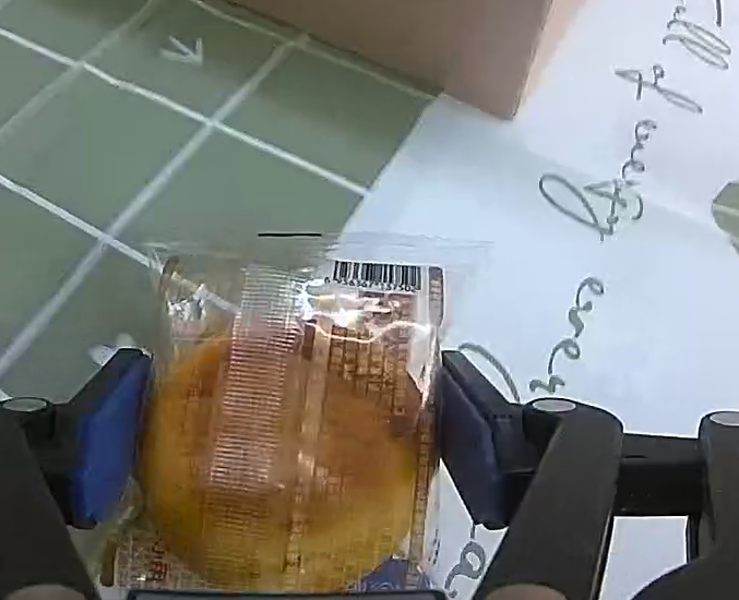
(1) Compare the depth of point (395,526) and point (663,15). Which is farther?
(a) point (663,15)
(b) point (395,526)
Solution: (a) point (663,15)
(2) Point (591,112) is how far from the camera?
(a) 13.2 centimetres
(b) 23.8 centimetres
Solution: (b) 23.8 centimetres
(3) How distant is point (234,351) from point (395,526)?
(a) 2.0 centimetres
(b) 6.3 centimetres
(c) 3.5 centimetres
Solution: (c) 3.5 centimetres
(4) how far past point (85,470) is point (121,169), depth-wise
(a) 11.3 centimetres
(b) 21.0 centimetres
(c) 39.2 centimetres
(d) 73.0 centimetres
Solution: (a) 11.3 centimetres
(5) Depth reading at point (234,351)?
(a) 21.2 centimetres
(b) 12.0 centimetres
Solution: (b) 12.0 centimetres
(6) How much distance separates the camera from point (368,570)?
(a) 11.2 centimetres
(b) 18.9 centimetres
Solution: (a) 11.2 centimetres
